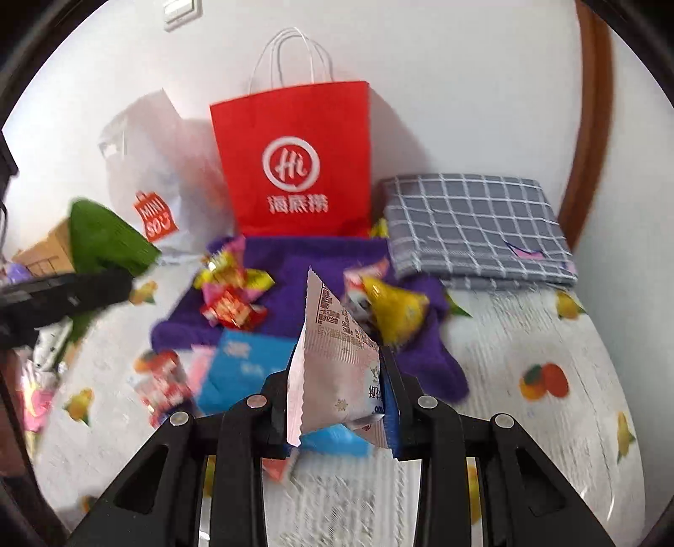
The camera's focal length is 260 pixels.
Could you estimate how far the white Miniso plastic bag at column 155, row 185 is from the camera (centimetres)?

31.8 centimetres.

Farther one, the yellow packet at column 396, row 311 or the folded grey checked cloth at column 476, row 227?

The folded grey checked cloth is the farther one.

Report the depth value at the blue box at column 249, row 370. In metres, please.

0.205 metres or so.

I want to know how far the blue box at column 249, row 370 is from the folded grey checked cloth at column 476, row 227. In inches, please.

approx 15.0 inches

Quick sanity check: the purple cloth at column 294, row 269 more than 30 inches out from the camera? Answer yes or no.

no

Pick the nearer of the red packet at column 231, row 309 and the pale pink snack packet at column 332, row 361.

the pale pink snack packet

